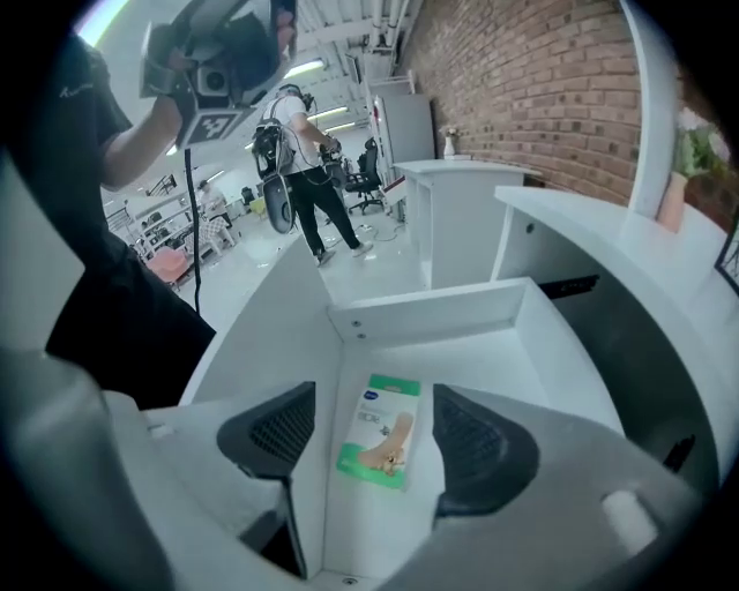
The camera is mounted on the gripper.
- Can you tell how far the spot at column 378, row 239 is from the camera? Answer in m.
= 1.938
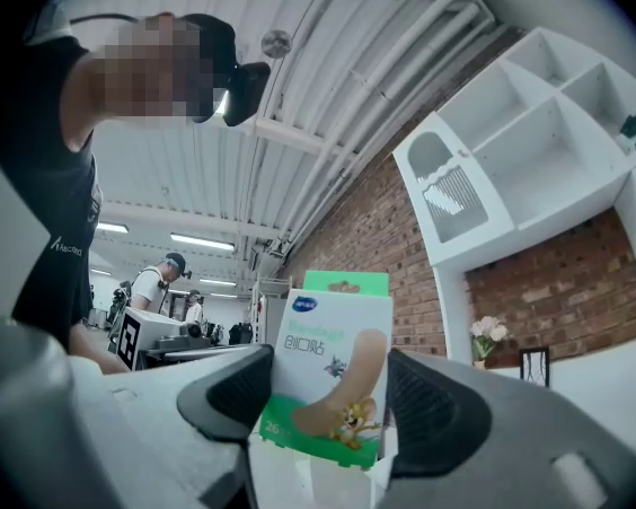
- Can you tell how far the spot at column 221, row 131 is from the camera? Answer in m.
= 1.597
